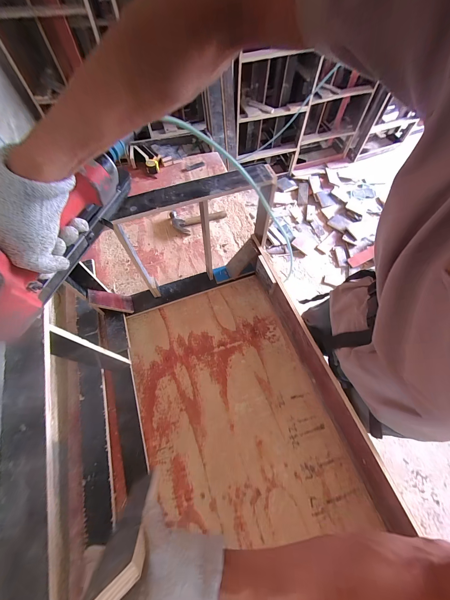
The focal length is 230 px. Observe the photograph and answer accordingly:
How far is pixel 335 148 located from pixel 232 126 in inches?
52.60

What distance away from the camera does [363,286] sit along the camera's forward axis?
0.471 meters

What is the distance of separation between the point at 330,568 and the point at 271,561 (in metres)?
0.063

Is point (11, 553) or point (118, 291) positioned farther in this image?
point (118, 291)

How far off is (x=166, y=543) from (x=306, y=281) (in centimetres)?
160.6

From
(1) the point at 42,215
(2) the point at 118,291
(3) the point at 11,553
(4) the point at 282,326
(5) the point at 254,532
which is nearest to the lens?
(1) the point at 42,215

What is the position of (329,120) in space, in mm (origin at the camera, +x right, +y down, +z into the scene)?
(901, -1556, 2013)

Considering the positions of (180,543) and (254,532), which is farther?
(254,532)

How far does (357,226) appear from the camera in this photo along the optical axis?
188.7 cm

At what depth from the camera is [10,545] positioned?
26.7 cm

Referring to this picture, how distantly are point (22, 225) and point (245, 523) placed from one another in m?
0.758

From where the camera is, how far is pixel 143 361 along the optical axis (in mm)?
761

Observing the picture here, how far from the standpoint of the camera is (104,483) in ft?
2.004

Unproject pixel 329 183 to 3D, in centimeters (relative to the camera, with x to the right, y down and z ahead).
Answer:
(92.4, -102.4, 205.2)

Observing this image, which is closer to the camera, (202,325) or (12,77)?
(202,325)

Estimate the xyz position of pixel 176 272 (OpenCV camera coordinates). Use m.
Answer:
(-0.191, -0.109, 0.914)

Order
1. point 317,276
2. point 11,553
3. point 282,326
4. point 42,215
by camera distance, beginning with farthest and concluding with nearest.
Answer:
point 317,276 > point 282,326 > point 11,553 > point 42,215

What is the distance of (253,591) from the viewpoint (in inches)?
9.61

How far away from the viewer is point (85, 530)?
56.8cm

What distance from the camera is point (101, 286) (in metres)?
0.741

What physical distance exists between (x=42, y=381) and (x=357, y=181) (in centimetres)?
259.4

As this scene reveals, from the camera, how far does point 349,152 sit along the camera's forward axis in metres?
2.269

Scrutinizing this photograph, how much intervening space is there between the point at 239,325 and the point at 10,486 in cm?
63.1
